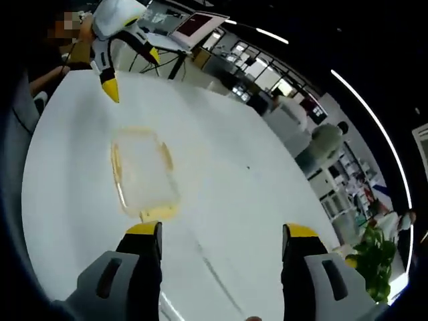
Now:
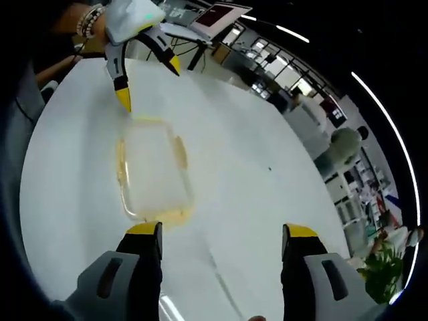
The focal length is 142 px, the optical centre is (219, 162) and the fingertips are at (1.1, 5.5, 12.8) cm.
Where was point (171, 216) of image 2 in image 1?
[161, 210]
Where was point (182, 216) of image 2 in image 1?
[171, 210]
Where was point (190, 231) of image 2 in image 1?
[179, 224]
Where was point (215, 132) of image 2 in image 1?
[196, 137]
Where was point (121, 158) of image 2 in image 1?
[117, 163]
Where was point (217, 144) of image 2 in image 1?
[199, 147]
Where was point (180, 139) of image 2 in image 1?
[165, 145]
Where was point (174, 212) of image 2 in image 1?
[164, 208]
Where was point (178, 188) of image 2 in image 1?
[166, 188]
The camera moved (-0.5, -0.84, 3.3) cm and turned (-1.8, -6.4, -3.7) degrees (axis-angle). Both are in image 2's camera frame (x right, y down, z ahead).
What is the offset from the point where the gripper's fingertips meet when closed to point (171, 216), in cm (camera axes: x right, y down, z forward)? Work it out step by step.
In image 1: (161, 210)
Lens distortion: too large to triangulate
Estimated depth ≈ 18.0 cm
Right of the camera ≈ -6.7 cm
Down from the camera ≈ 7.5 cm
Offset = (right, down, depth) − fingertips = (-6.7, 7.5, 18.0) − (1.1, 5.5, 12.8) = (-7.8, 2.0, 5.2) cm
Between the fingers? no
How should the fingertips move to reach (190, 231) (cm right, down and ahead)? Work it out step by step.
In image 1: (179, 224)
Lens distortion: too large to triangulate
Estimated depth ≈ 18.3 cm
Right of the camera ≈ -4.2 cm
Down from the camera ≈ 9.9 cm
Offset = (right, down, depth) − fingertips = (-4.2, 9.9, 18.3) − (1.1, 5.5, 12.8) = (-5.3, 4.4, 5.5) cm
Between the fingers? no
